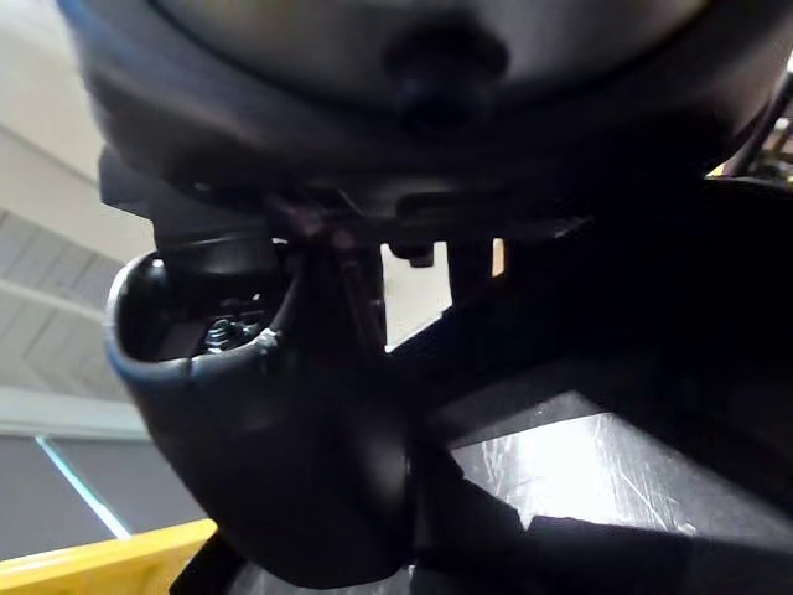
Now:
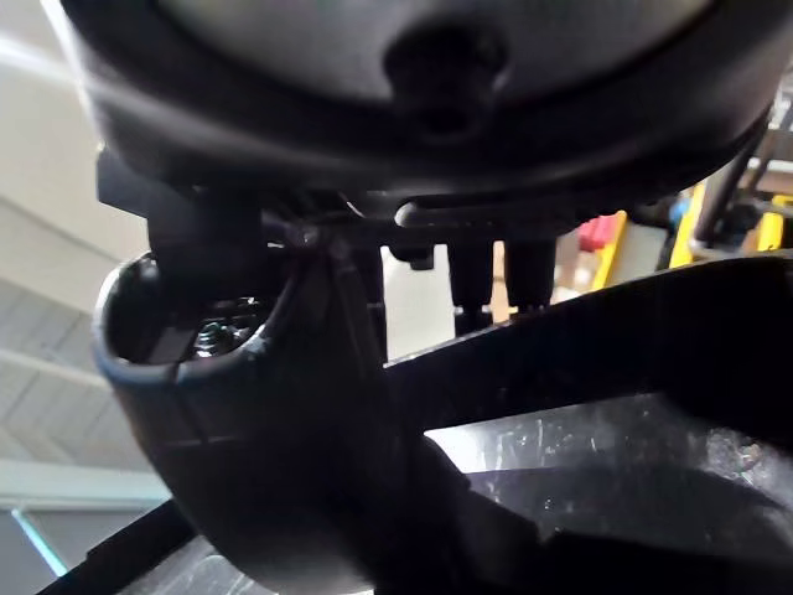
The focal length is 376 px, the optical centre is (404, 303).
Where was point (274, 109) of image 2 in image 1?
on the gripper
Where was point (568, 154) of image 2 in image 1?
on the gripper
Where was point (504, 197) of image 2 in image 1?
on the gripper
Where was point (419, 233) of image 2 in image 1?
on the gripper
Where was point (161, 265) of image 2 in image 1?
on the gripper
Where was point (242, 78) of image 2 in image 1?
on the gripper
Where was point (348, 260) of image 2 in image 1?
on the gripper
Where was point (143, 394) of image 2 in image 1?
on the gripper
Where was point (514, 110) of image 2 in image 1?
on the gripper
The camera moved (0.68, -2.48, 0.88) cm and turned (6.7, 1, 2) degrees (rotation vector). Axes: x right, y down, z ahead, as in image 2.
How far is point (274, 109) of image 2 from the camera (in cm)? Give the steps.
Match in image 1: it moves with the camera, so can't triangulate
Estimated depth ≈ 5.0 cm
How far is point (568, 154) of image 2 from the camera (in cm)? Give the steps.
Match in image 1: it moves with the camera, so can't triangulate
Estimated depth ≈ 5.7 cm
